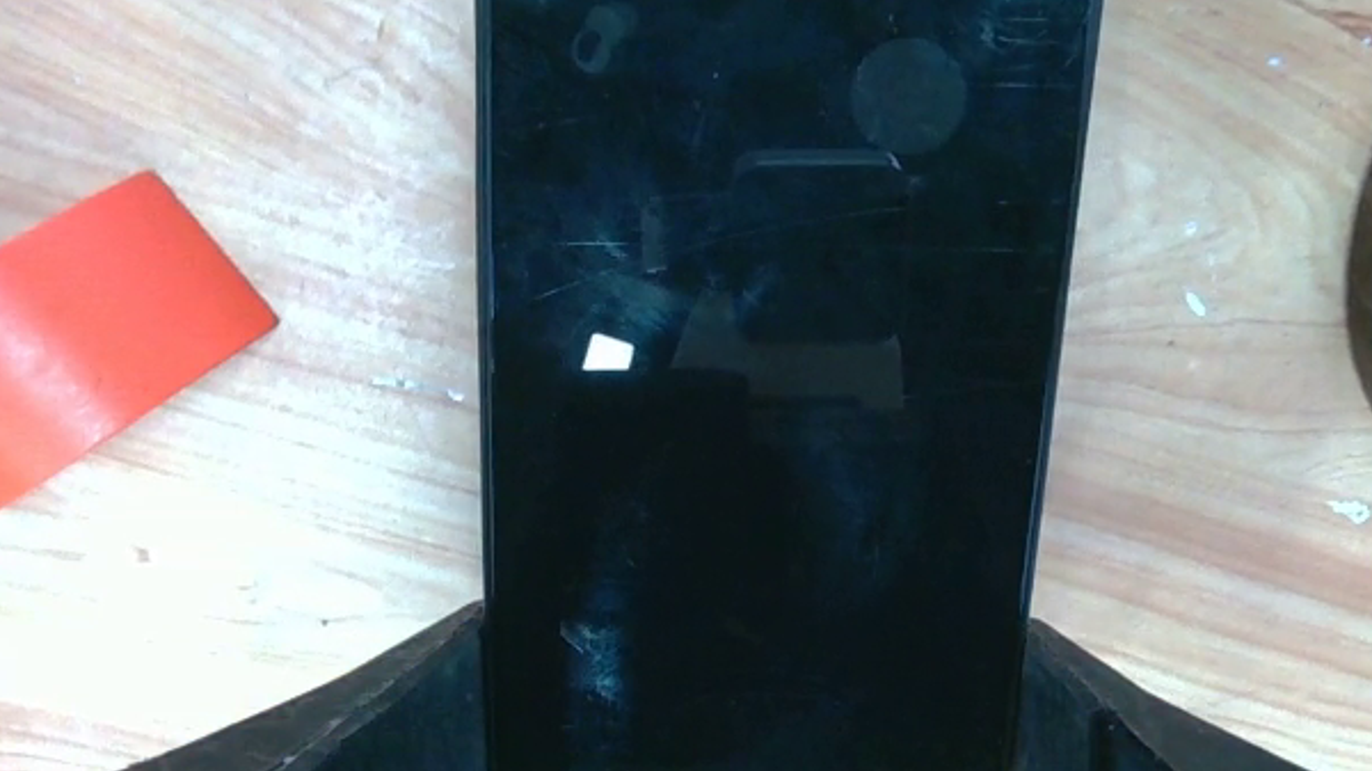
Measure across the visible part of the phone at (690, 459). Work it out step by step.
Actual size: about 6.9 cm
Edges: (488, 459), (1043, 459)
Size in the image = 1043 - 488 = 555 px
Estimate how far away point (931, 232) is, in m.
0.11
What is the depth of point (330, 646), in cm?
15.6
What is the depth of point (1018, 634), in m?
0.13
